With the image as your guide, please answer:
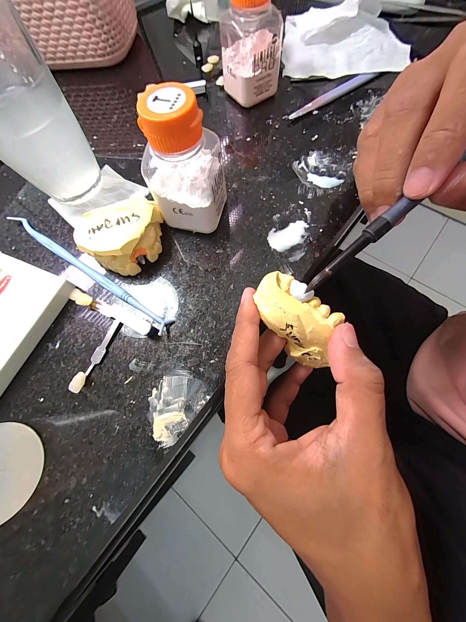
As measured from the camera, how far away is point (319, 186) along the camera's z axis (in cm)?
17.5

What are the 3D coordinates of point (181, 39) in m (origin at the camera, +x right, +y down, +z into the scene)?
(-0.066, -0.345, 0.282)

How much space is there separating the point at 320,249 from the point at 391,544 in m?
0.152

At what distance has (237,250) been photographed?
0.160 m

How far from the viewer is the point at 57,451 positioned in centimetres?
12.3

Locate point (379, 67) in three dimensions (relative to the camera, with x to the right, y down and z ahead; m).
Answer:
(0.138, -0.230, 0.210)

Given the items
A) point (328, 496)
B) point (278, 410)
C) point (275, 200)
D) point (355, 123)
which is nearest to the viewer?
point (328, 496)

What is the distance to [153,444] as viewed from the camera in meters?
0.121

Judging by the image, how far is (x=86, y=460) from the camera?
0.121 meters

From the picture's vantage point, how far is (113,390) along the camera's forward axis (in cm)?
13.2

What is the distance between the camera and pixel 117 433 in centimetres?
12.4

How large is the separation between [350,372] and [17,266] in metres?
0.216

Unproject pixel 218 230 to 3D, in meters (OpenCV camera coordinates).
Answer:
(-0.011, -0.060, 0.167)

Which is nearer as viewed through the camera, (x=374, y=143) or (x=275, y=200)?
(x=374, y=143)

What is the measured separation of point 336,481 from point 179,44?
1.545 ft

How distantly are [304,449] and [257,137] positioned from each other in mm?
238

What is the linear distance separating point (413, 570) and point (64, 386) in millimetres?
186

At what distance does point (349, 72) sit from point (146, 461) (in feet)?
1.172

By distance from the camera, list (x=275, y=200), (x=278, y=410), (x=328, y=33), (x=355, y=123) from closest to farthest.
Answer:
(x=278, y=410) → (x=275, y=200) → (x=355, y=123) → (x=328, y=33)

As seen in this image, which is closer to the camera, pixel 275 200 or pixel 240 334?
pixel 240 334

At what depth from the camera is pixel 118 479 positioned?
0.383 ft

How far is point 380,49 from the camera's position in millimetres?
213
